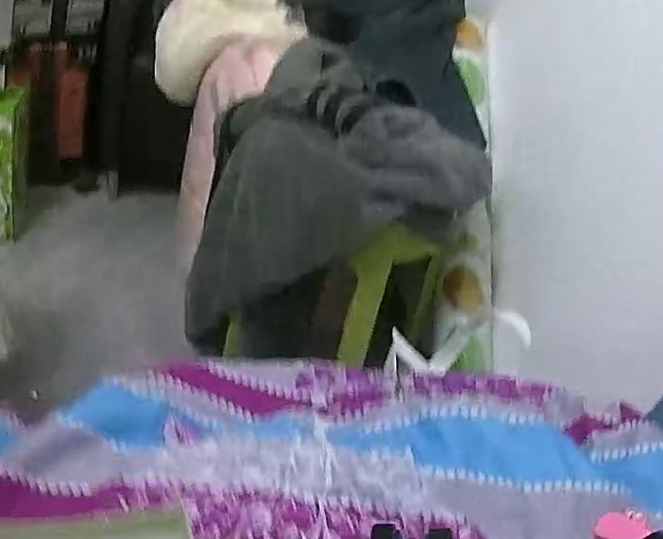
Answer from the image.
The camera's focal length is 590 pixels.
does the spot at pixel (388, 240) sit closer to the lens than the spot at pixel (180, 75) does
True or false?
True

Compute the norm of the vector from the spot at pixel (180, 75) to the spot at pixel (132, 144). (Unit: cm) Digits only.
40.4

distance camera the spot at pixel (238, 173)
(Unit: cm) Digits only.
87.4

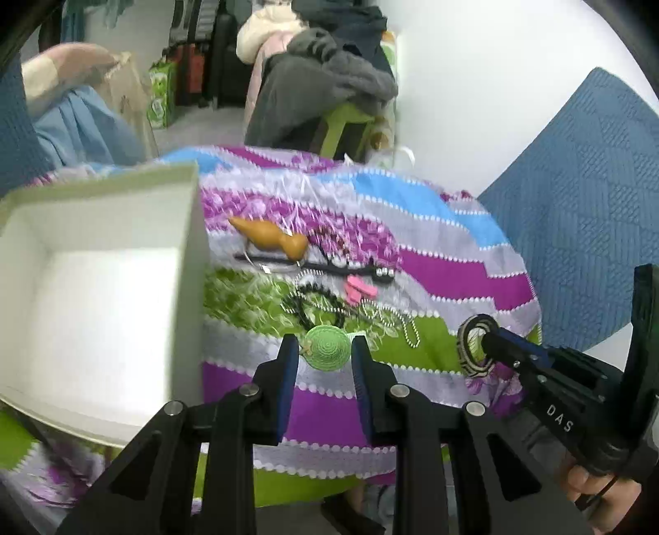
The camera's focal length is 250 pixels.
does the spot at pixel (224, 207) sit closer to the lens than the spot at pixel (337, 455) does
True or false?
False

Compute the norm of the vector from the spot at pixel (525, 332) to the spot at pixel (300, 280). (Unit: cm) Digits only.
32.8

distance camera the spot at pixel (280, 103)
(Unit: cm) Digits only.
58.2

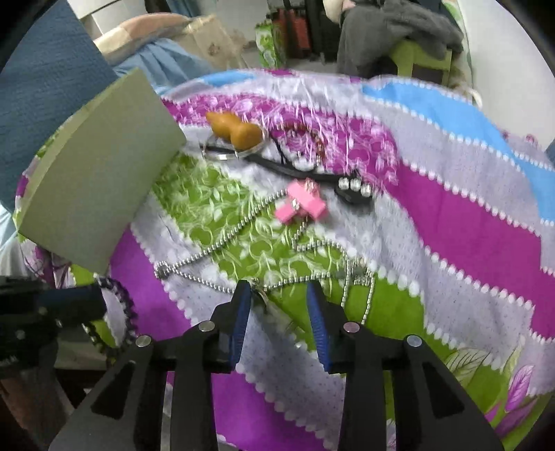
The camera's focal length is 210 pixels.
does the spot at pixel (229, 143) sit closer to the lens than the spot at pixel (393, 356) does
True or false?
False

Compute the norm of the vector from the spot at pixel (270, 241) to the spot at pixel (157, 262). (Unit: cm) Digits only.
9.2

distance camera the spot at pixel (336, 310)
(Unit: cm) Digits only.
9.2

